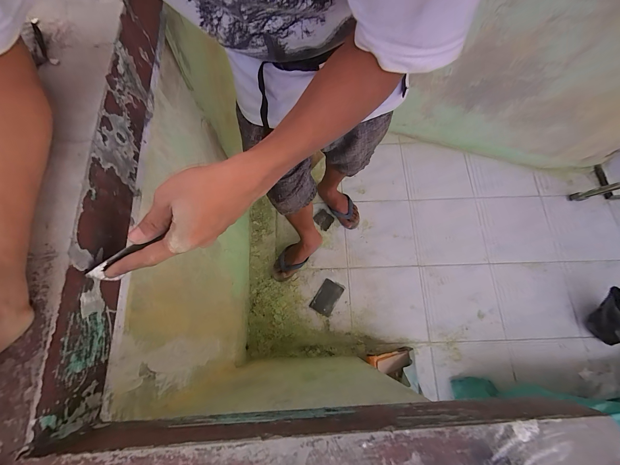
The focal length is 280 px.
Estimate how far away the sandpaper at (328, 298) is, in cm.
114.6
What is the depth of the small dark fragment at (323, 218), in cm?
124.5
